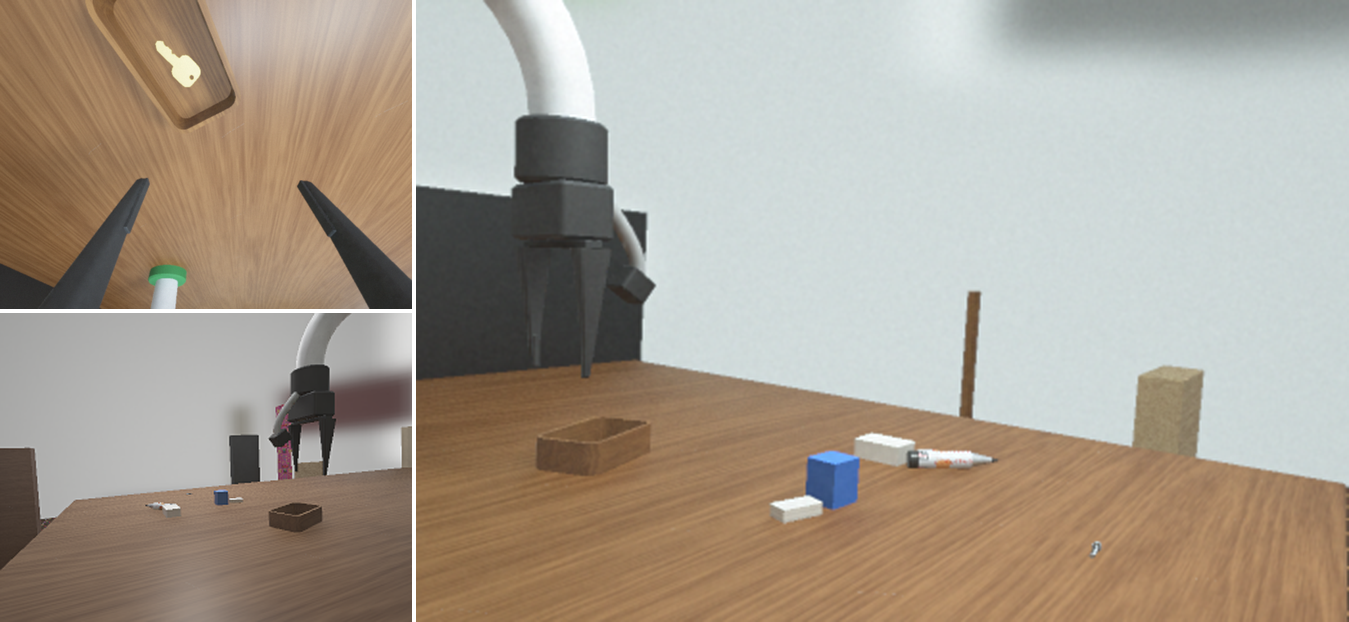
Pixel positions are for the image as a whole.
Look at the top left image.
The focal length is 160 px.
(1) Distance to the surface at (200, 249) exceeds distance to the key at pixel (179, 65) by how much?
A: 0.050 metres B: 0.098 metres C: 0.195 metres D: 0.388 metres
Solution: C
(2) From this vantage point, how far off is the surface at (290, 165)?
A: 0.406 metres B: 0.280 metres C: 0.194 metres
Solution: C
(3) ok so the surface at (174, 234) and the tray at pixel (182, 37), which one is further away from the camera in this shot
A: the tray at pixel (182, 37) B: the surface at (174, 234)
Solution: B
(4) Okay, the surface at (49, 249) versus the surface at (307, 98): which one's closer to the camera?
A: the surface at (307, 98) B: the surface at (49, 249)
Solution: A
